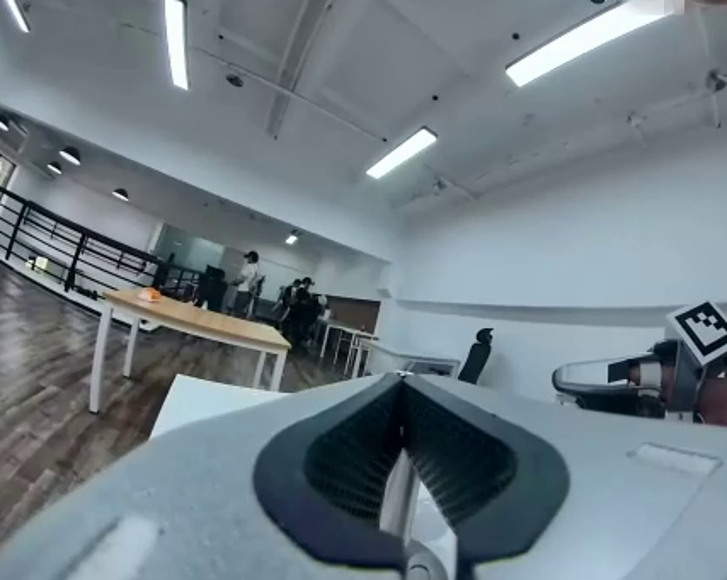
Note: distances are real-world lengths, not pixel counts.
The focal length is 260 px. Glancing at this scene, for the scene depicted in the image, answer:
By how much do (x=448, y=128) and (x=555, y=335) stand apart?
258.0 cm

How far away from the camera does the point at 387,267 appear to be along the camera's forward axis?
15.482 feet

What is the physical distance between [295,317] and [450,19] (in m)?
5.08

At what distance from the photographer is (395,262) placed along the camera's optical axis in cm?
465.7

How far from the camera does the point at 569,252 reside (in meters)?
2.01

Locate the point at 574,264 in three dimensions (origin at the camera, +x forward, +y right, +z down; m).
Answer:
(1.959, 2.007, -0.180)

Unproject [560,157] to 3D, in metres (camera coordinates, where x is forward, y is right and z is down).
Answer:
(2.063, 2.161, -1.409)

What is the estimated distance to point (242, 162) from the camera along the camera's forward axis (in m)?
3.44

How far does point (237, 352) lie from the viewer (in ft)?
12.06

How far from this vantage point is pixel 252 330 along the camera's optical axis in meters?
1.86

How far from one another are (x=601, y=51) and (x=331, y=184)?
3985 mm

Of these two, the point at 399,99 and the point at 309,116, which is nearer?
the point at 399,99

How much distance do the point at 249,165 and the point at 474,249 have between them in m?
3.53

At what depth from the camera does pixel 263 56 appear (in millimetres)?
2227

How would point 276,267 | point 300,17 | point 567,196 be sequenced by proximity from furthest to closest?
point 276,267 → point 567,196 → point 300,17

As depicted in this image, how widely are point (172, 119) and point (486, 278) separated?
4.99m

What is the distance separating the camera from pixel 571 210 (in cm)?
202.2

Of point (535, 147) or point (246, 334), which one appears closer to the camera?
point (246, 334)

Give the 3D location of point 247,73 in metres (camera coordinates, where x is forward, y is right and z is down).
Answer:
(1.899, -1.223, -2.059)

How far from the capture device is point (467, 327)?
3.12 m

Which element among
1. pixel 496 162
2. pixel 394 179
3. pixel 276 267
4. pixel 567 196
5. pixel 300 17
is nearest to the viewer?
pixel 300 17

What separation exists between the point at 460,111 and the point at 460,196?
149.9 cm

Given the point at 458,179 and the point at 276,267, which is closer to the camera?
the point at 458,179
